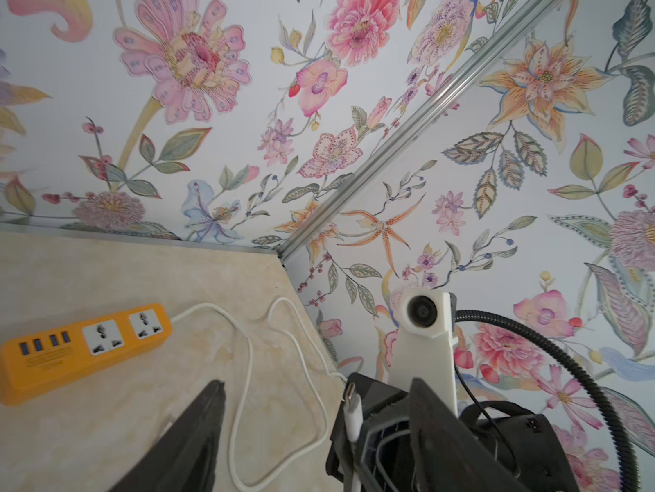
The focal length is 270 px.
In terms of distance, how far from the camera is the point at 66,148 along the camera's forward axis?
315mm

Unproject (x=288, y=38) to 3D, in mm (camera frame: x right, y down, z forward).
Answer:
(-54, -264, 368)

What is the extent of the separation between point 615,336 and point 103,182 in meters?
0.873

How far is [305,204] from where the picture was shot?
731 millimetres

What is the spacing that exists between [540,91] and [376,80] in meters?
0.363

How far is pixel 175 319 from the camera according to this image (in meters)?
0.408

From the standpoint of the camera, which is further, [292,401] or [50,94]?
[292,401]

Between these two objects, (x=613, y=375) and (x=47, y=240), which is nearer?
(x=47, y=240)

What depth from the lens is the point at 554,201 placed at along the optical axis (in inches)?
22.37

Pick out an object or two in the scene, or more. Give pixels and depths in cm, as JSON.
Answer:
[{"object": "orange power strip", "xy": [86, 349], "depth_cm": 29.1}]

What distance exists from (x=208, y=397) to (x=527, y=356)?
67.5cm

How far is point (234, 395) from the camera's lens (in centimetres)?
42.8

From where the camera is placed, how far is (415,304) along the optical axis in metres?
0.202

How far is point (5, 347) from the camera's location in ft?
0.807

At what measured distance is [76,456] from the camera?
0.860 feet

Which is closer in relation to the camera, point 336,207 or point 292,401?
point 292,401

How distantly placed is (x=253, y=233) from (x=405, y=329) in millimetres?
558

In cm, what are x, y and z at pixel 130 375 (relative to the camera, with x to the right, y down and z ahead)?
(-24.4, 15.0, 33.6)
